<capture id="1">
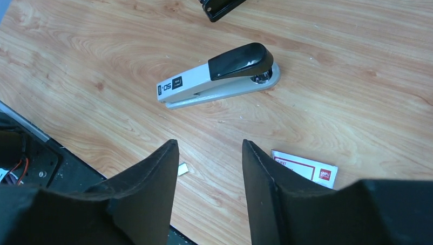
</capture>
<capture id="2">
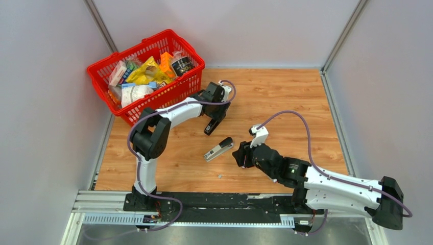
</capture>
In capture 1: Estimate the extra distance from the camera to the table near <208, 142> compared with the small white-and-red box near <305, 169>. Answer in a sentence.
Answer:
That's about 50 mm.
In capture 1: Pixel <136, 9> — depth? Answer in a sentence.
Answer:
The depth is 369 mm.
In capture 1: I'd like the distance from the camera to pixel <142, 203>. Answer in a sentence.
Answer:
Pixel <142, 203> sits about 73 mm away.
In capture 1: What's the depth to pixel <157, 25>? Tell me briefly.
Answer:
Looks like 350 mm.
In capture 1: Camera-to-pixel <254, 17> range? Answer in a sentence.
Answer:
The camera is 302 mm from pixel <254, 17>.
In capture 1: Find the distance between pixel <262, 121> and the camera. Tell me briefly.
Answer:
278 mm.
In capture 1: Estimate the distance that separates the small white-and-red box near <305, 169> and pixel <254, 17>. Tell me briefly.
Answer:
About 199 mm apart.
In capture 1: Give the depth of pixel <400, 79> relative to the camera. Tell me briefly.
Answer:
241 mm, roughly.
